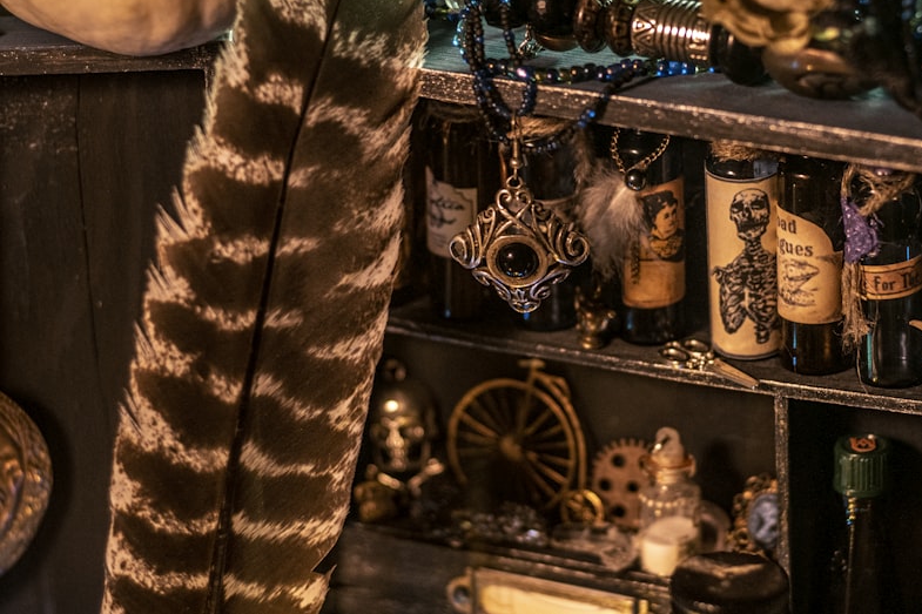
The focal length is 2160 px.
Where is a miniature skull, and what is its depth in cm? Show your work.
Location: (402, 426)
Edge pixels: (401, 371), (401, 478)
Size in pixels = 478 - 371 = 107 px
Physical size ≈ 3.6 cm
Depth = focal length * physical size / size in pixels = 2160 * 3.6 / 107 = 72.7 cm
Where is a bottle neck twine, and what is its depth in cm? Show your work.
Location: (863, 237)
Edge pixels: (847, 348), (873, 169)
Size in pixels = sqrt((873 - 847)^2 + (348 - 169)^2) = 181 px
Physical size ≈ 5.0 cm
Depth = focal length * physical size / size in pixels = 2160 * 5.0 / 181 = 59.7 cm
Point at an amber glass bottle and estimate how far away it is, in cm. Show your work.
Location: (809, 265)
Edge pixels: (807, 157), (814, 373)
Size in pixels = sqrt((814 - 807)^2 + (373 - 157)^2) = 216 px
Physical size ≈ 6.1 cm
Depth = focal length * physical size / size in pixels = 2160 * 6.1 / 216 = 61.0 cm
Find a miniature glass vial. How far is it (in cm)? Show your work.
Location: (668, 505)
Edge pixels: (665, 575), (671, 427)
Size in pixels = sqrt((671 - 665)^2 + (575 - 427)^2) = 148 px
Physical size ≈ 4.7 cm
Depth = focal length * physical size / size in pixels = 2160 * 4.7 / 148 = 68.6 cm
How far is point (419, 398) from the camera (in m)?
0.726
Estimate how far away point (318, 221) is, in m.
0.600
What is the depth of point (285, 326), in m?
0.602
